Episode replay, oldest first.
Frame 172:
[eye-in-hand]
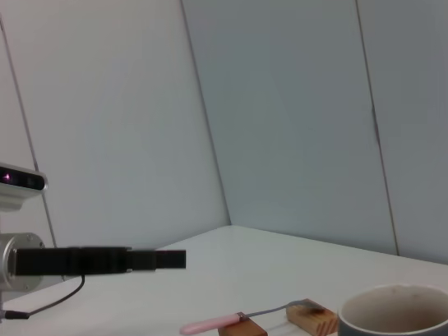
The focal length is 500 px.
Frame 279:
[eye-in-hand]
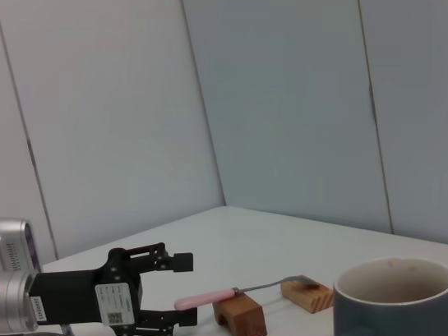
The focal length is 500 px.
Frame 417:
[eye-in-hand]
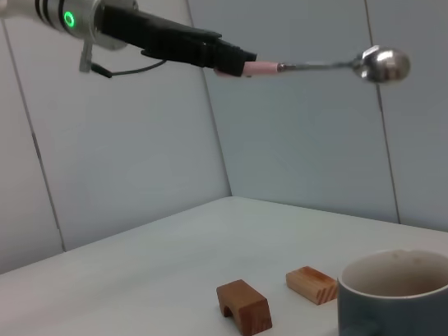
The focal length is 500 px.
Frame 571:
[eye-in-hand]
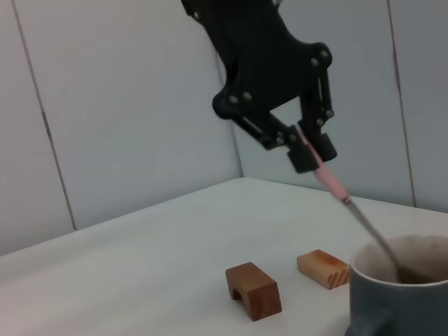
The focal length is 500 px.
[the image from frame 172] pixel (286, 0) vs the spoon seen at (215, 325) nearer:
the spoon seen at (215, 325)
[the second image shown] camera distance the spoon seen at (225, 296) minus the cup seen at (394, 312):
19.1 centimetres
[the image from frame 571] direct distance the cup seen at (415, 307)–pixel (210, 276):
30.7 centimetres
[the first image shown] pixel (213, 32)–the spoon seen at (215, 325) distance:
57.4 centimetres
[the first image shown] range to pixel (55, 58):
86.6 centimetres
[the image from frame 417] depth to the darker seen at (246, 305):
45.2 centimetres
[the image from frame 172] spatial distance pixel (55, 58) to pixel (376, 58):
54.2 centimetres
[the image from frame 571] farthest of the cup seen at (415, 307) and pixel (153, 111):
pixel (153, 111)
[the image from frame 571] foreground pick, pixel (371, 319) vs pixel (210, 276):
pixel (371, 319)
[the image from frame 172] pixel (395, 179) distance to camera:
64.8 centimetres
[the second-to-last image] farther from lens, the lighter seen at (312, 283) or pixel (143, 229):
pixel (143, 229)
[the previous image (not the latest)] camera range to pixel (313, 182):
79.4 centimetres
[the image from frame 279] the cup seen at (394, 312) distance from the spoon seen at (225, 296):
21.9 centimetres
